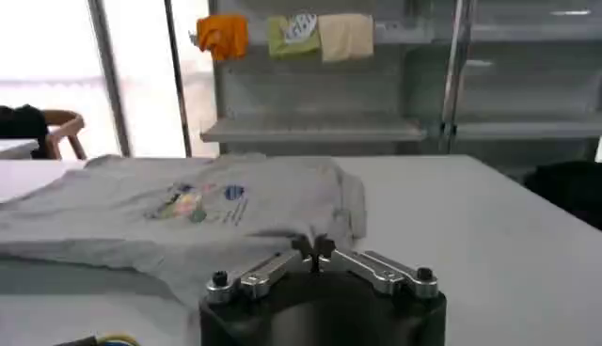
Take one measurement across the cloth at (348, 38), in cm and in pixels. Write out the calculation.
Physical size ≈ 19.0 cm
Edge pixels: (320, 38), (372, 38)
Size in pixels = 372 - 320 = 52 px
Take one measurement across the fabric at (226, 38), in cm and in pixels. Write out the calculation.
Physical size ≈ 18.4 cm
Edge pixels: (198, 38), (247, 38)
Size in pixels = 247 - 198 = 49 px
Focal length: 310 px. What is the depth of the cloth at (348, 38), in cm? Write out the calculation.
Depth = focal length · physical size / size in pixels = 310 · 19.0 / 52 = 113.3 cm
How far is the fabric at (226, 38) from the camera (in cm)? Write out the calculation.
Depth = focal length · physical size / size in pixels = 310 · 18.4 / 49 = 116.4 cm
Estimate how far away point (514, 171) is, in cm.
163.5
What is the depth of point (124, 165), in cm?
68.0
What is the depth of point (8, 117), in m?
1.615
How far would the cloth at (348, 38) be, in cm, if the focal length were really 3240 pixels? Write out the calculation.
Depth = focal length · physical size / size in pixels = 3240 · 19.0 / 52 = 1183.8 cm
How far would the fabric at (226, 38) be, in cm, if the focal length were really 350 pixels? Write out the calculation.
Depth = focal length · physical size / size in pixels = 350 · 18.4 / 49 = 131.4 cm
